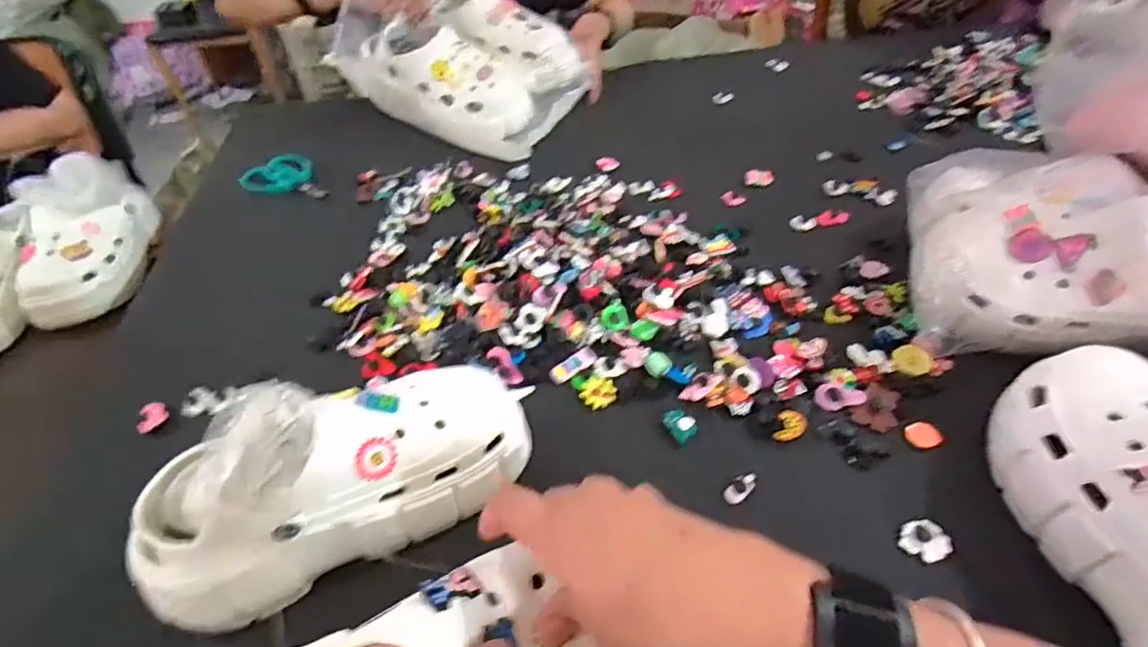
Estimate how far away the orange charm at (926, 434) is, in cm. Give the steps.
Edge pixels: (903, 435), (943, 435)
Actual size: about 3.1 cm
Size in pixels = 943 - 903 = 40 px
Focal length: about 600 px
Distance from the camera = focal length * actual size / size in pixels = 600 * 3.1 / 40 = 46.5 cm
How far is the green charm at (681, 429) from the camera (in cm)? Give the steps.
Edge pixels: (669, 410), (691, 438)
Actual size: about 2.8 cm
Size in pixels = sqrt((691 - 669)^2 + (438 - 410)^2) = 36 px
Distance from the camera = focal length * actual size / size in pixels = 600 * 2.8 / 36 = 46.7 cm
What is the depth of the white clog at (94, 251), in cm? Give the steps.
Edge pixels: (75, 152), (75, 325)
Actual size: about 23.3 cm
Size in pixels = 325 - 152 = 173 px
Distance from the camera = focal length * actual size / size in pixels = 600 * 23.3 / 173 = 80.8 cm
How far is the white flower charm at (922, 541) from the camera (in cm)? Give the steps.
Edge pixels: (896, 543), (953, 543)
Actual size: about 3.8 cm
Size in pixels = 953 - 896 = 57 px
Distance from the camera = focal length * actual size / size in pixels = 600 * 3.8 / 57 = 40.0 cm
